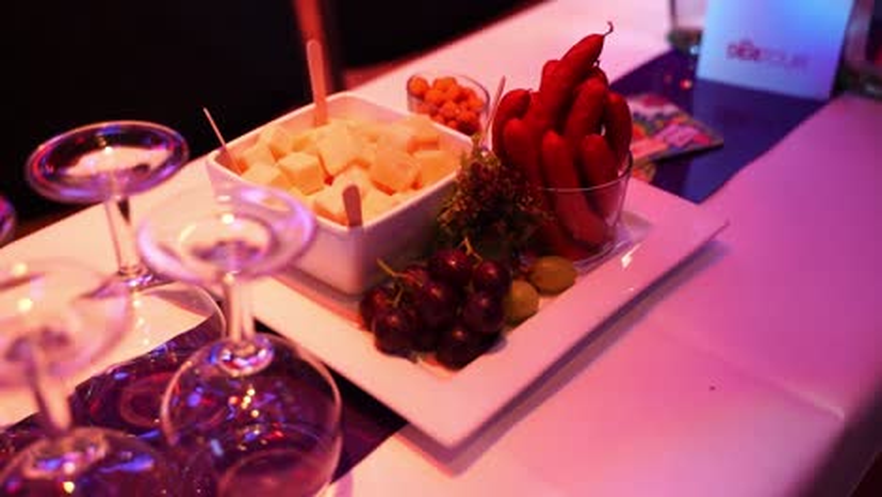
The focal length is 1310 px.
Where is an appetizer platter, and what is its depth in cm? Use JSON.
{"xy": [464, 238], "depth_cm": 69.4}
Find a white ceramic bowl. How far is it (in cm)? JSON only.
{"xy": [375, 234], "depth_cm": 68.1}
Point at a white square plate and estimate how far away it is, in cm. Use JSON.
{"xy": [519, 351], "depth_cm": 66.1}
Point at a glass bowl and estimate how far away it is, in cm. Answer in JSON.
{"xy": [585, 219], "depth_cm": 71.7}
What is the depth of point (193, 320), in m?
0.707
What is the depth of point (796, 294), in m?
0.726
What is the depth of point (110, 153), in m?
0.660
